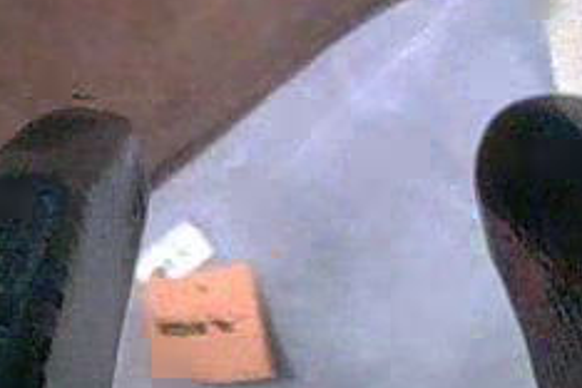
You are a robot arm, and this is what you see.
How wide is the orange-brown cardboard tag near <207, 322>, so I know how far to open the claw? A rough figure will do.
Around 4 centimetres, I'd say.
